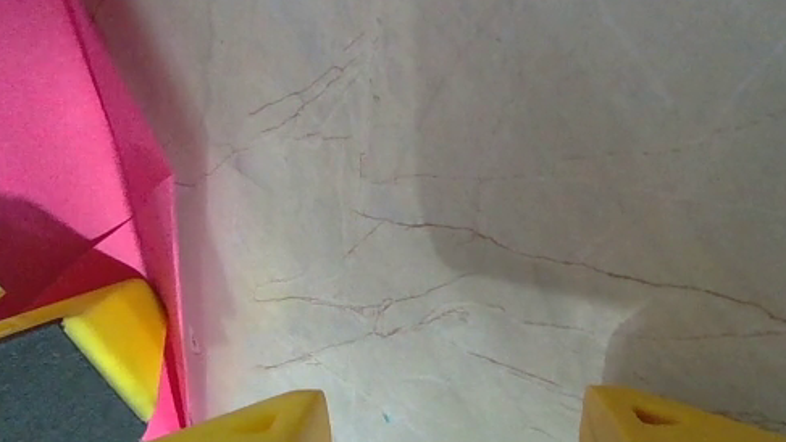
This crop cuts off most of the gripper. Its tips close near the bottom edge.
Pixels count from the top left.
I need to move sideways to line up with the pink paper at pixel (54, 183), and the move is 10.5 cm to the left.
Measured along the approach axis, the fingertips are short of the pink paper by 8.1 cm.
